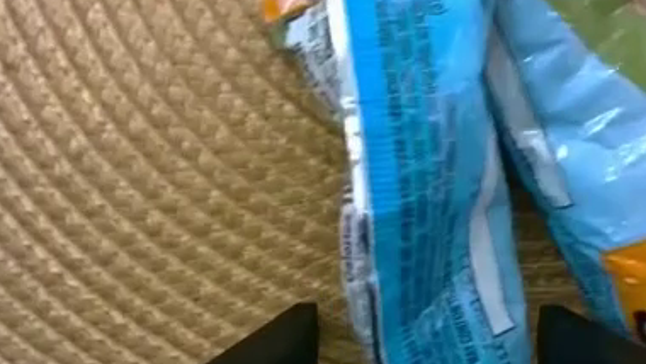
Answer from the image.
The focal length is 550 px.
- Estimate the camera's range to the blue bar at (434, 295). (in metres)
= 0.083
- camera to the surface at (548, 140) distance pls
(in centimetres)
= 8.6
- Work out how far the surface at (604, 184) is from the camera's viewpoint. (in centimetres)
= 8.4
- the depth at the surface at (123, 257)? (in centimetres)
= 10.7
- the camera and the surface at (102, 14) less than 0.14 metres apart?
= Yes.
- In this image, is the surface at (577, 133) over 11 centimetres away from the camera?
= No.
